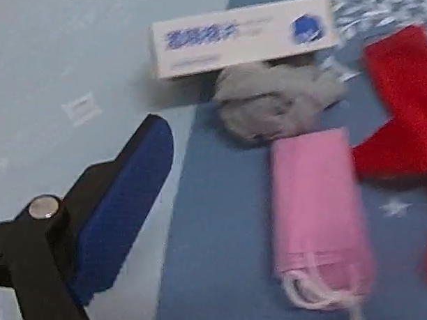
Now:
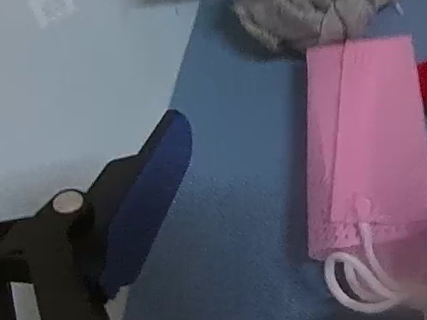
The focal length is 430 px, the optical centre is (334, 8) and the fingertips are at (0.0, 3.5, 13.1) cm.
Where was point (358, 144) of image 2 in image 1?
[304, 204]
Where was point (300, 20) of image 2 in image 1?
[267, 122]
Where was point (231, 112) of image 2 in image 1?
[222, 186]
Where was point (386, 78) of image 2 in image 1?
[327, 158]
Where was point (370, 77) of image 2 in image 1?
[315, 158]
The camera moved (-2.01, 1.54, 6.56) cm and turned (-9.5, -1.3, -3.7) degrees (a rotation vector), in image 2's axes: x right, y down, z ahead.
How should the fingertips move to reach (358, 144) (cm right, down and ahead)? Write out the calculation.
In image 1: (304, 204)
Lens distortion: too large to triangulate
Depth by eye ≈ 12.0 cm
Right of the camera = (x − centre x) × depth / focal length = (358 − 334) × 12.0 / 430 = 0.7 cm
Down from the camera = (y − centre y) × depth / focal length = (144 − 8) × 12.0 / 430 = 3.8 cm
Offset = (right, down, depth) − fingertips = (0.7, 3.8, 12.0) − (0.0, 3.5, 13.1) = (0.7, 0.3, -1.1) cm
Between the fingers? yes
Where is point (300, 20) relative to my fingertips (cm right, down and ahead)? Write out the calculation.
In image 1: (267, 122)
Lens distortion: too large to triangulate
Depth by eye ≈ 14.9 cm
Right of the camera = (x − centre x) × depth / focal length = (300 − 334) × 14.9 / 430 = -1.2 cm
Down from the camera = (y − centre y) × depth / focal length = (20 − 8) × 14.9 / 430 = 0.4 cm
Offset = (right, down, depth) − fingertips = (-1.2, 0.4, 14.9) − (0.0, 3.5, 13.1) = (-1.2, -3.1, 1.8) cm
Between the fingers? no
